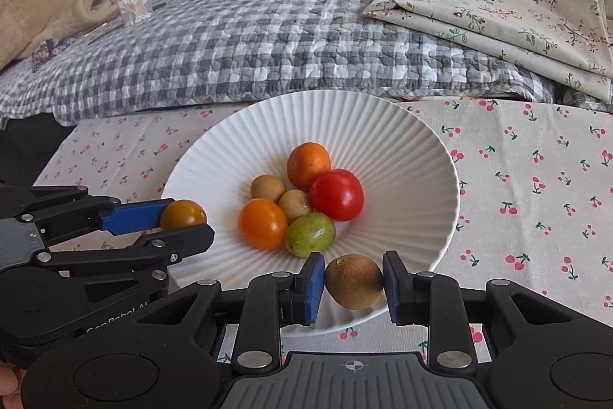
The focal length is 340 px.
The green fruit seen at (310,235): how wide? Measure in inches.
1.3
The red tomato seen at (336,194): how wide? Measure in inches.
1.5
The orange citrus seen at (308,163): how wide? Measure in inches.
1.4
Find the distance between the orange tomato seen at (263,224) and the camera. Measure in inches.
8.6
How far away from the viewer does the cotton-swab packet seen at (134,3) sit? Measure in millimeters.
493
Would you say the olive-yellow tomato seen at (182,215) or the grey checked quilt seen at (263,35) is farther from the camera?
grey checked quilt
